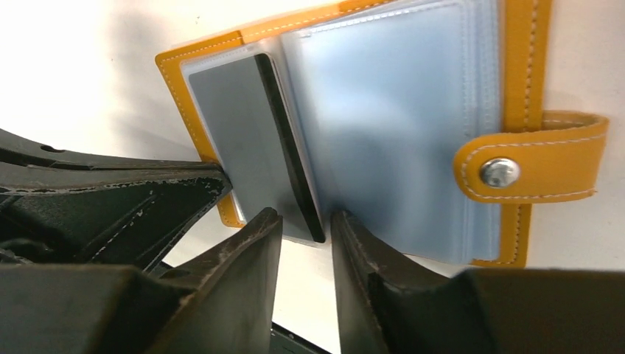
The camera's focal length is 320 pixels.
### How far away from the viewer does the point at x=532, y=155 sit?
Around 8.9 centimetres.

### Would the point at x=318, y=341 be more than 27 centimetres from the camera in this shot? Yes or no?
no

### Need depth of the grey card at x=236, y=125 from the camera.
Approximately 14.8 centimetres.

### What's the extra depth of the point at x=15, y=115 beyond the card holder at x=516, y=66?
Roughly 20.6 centimetres.

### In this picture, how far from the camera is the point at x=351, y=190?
Somewhere near 13.6 centimetres.

